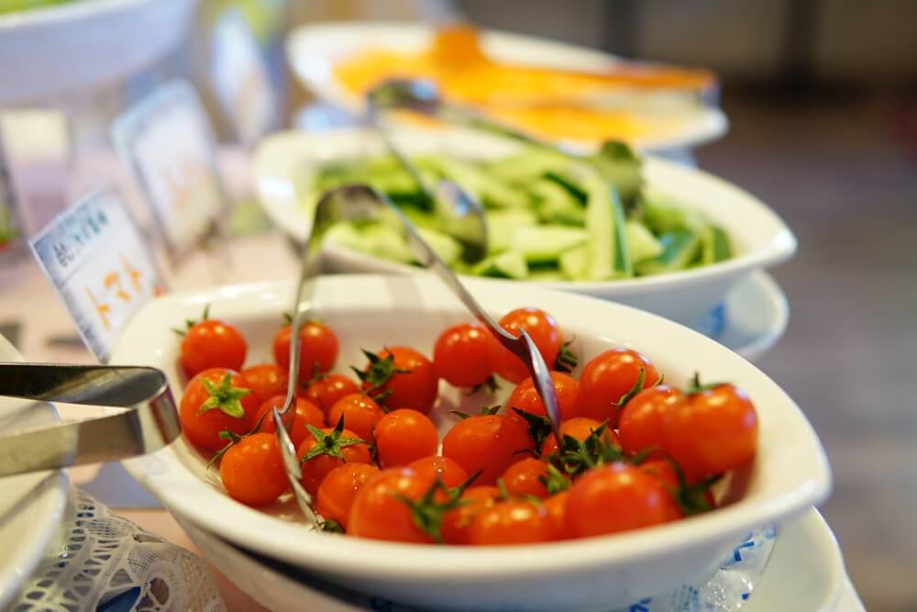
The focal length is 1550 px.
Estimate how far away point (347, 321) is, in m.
0.558
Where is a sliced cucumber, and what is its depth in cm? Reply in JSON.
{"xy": [546, 241], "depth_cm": 63.8}
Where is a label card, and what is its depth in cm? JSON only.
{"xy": [173, 163], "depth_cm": 71.1}
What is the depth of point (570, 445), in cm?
46.2
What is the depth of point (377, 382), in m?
0.523
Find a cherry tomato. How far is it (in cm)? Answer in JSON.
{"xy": [615, 501], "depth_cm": 42.2}
